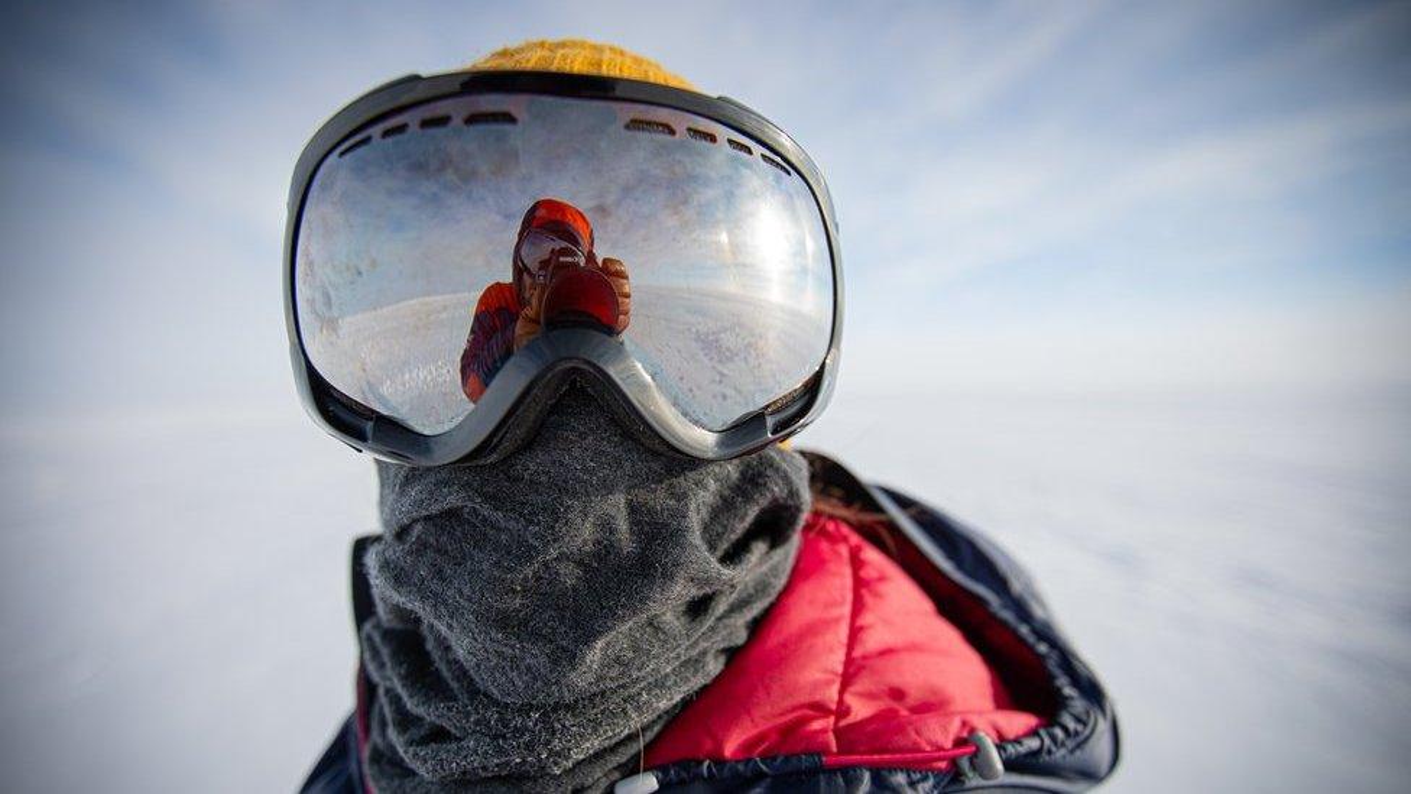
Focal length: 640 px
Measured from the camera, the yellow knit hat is 23.5 cm away.
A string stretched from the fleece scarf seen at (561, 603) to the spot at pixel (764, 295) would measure 12.0 cm.
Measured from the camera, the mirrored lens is 20.9 cm away.
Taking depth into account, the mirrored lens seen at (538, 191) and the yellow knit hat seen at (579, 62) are 6.2 cm apart.
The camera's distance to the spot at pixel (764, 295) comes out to 22.1 cm.
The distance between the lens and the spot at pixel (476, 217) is 21.0 cm.
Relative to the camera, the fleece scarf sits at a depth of 19.1 cm.
